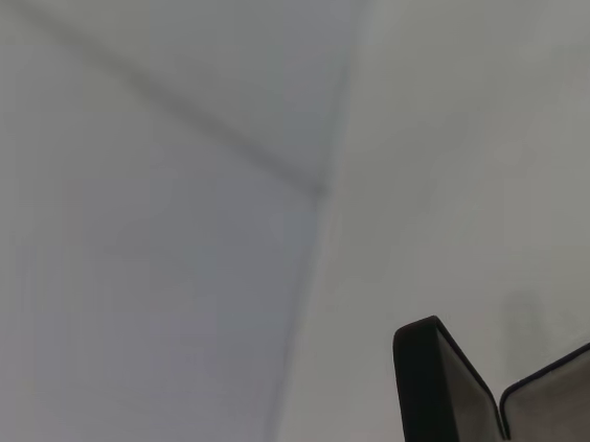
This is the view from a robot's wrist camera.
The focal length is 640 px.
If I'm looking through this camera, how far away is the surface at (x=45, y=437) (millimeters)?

I'd say 343 millimetres.

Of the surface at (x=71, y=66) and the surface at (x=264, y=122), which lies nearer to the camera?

The surface at (x=71, y=66) is nearer.

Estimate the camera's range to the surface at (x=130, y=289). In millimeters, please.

Its depth is about 396 millimetres.

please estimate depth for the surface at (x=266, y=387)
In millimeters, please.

Somewhere near 452 millimetres.

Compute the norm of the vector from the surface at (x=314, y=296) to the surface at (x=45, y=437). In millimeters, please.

Roughly 225 millimetres.

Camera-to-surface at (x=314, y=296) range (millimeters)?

500 millimetres.

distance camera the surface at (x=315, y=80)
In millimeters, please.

It's 548 millimetres away.

